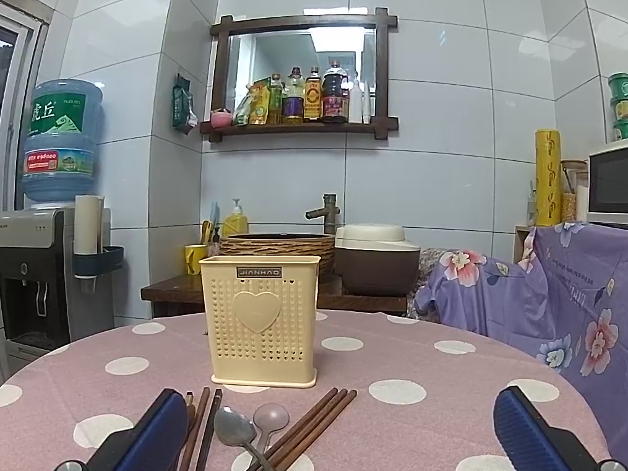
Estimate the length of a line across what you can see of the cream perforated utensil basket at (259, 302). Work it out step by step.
Real size ≈ 13.2 cm
Opposite edges: (206, 319), (314, 321)
Apparent size = √((314 − 206)² + (321 − 319)²) = 108 px
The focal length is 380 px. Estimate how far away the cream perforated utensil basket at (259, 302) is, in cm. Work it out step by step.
Depth = focal length × real size / apparent size = 380 × 13.2 / 108 = 46.4 cm
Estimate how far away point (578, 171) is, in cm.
110.8
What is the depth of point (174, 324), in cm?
71.2
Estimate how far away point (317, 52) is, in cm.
136.8
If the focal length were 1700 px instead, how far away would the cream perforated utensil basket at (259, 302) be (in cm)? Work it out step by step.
Depth = focal length × real size / apparent size = 1700 × 13.2 / 108 = 207.8 cm
